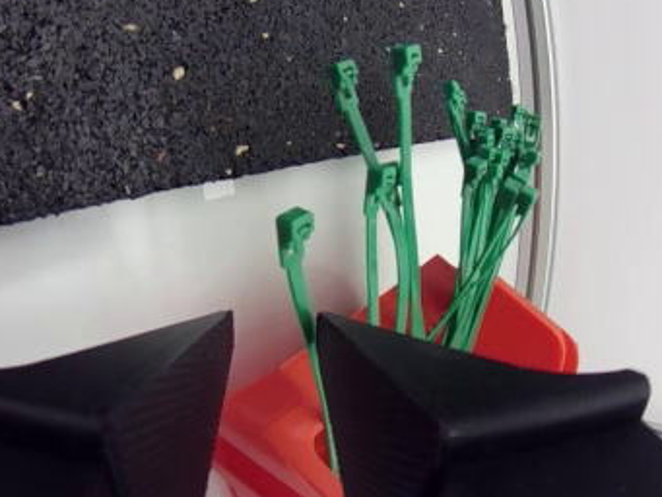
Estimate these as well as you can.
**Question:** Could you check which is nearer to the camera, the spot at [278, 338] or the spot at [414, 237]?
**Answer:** The spot at [414, 237]

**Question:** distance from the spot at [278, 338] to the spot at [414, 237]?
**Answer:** 98 mm

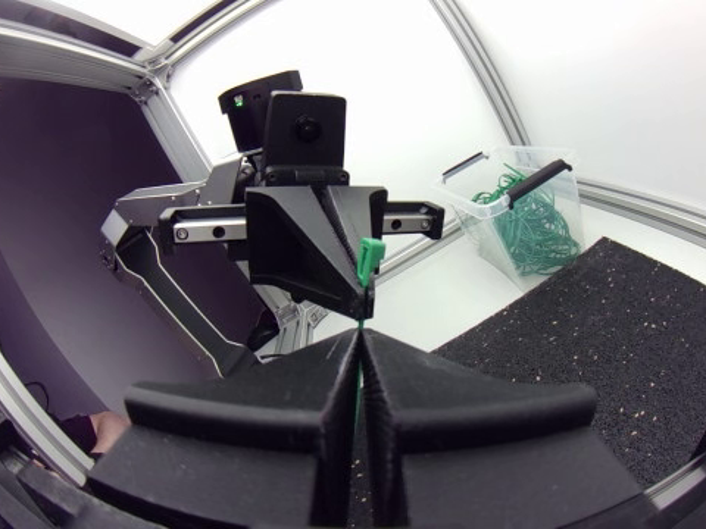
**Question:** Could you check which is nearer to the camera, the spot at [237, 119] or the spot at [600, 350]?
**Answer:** The spot at [237, 119]

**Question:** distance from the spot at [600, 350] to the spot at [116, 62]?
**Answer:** 936 mm

